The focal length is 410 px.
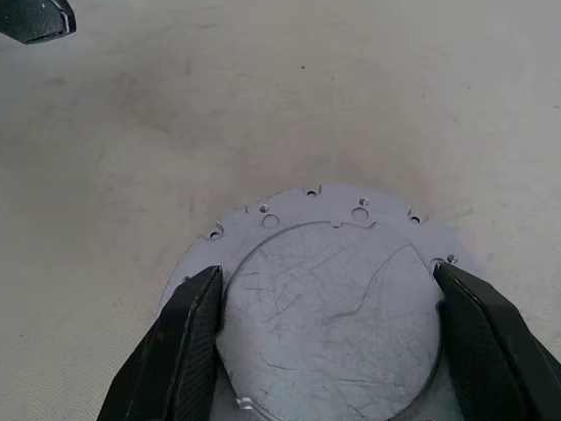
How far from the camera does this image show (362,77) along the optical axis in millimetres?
198

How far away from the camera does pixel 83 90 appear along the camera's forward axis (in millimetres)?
210

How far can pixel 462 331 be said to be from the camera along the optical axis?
0.084 metres

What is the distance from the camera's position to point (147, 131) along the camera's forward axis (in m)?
0.189

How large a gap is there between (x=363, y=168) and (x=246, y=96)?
7.1 centimetres

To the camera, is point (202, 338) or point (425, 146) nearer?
point (202, 338)

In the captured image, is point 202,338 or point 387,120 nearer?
point 202,338

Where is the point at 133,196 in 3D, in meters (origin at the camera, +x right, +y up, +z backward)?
(-0.061, 0.006, -0.167)

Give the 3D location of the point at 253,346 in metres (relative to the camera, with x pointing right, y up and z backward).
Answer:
(-0.006, -0.031, -0.090)

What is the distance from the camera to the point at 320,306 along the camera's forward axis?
94 mm

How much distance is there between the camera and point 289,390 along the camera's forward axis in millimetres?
84

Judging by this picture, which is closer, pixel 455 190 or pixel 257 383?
pixel 257 383

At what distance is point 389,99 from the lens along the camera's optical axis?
7.36 inches

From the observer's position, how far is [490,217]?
0.478ft

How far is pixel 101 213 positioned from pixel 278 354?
10.8cm

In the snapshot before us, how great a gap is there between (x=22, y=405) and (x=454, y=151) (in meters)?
0.180

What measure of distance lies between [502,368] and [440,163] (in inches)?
4.31

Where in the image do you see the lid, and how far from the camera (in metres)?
(331, 324), 0.092 metres
